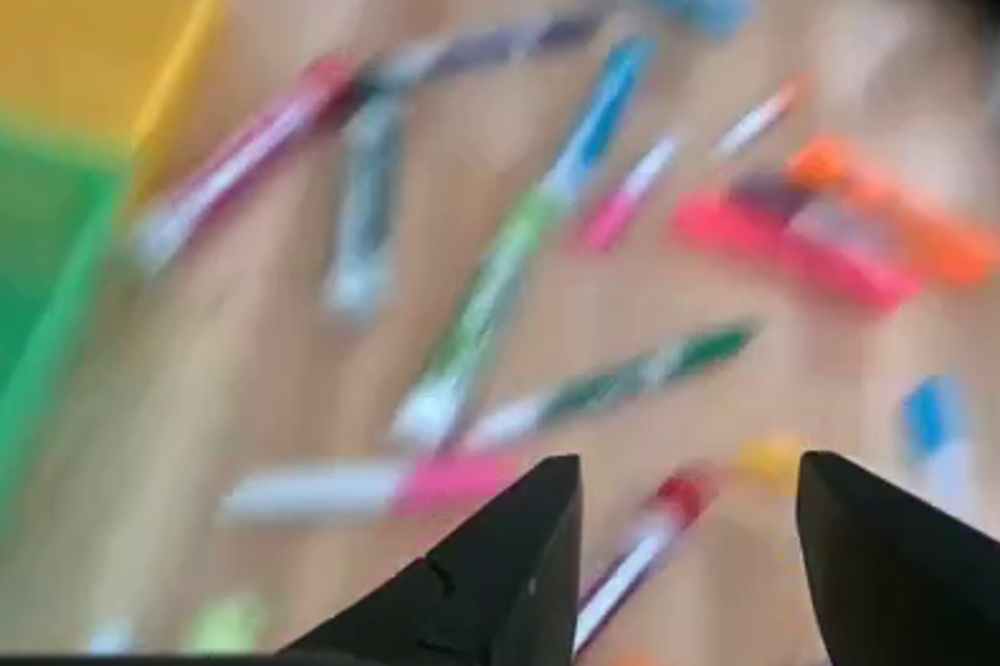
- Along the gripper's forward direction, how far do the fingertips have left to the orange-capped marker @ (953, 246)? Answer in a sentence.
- Looking down the gripper's axis, the fingertips are behind the orange-capped marker @ (953, 246) by 13.1 inches.
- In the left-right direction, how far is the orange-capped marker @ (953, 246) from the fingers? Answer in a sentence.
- To be in line with the orange-capped marker @ (953, 246), the fingertips should slide 6.5 inches to the right.
